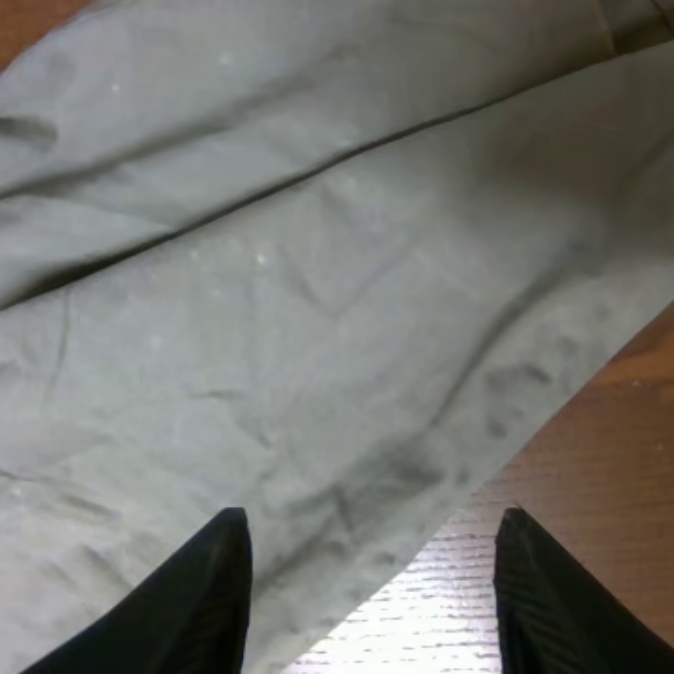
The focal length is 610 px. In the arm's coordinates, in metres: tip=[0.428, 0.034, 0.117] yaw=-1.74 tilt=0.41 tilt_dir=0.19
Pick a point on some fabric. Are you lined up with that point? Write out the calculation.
Fabric: pixel (236, 274)
Where the gripper would land: (427, 414)
Gap right in the image ≈ -0.072 m
Gap up in the image ≈ 0.051 m
Image right, in the arm's axes = (cos(yaw), sin(yaw)) = (cos(-1.74), sin(-1.74)) = (-0.168, -0.986)
Image up, in the arm's axes = (-sin(yaw), cos(yaw)) = (0.986, -0.168)
Move = gap right × image right + gap up × image up = -0.072 × (-0.168, -0.986) + 0.051 × (0.986, -0.168) = (0.062, 0.062) m
Target = tip + move = (0.428, 0.034) + (0.062, 0.062) = (0.490, 0.096) m
Distance to move = √(0.062² + 0.062²) = 0.088 m
Lined up (within 0.02 m)? 0.088 ≥ 0.02, so no
